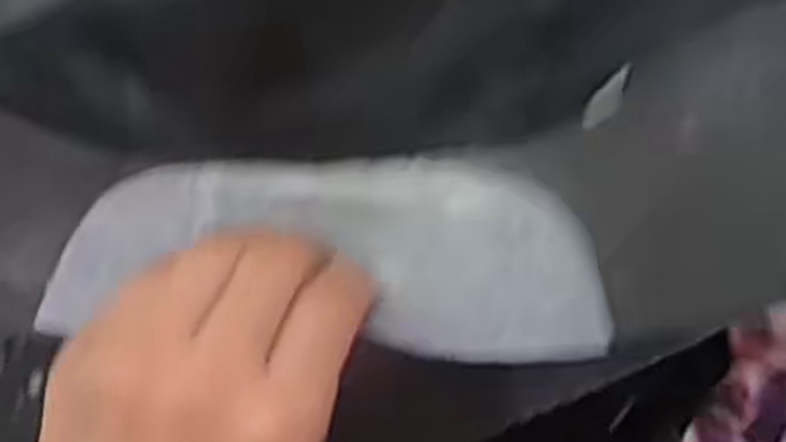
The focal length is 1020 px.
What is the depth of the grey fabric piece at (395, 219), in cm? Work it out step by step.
Opposite edges: (52, 273), (611, 313)
Actual size ≈ 16.3 cm
Apparent size = √((611 - 52)² + (313 - 273)²) = 560 px
Depth = focal length · actual size / apparent size = 1020 · 16.3 / 560 = 29.7 cm
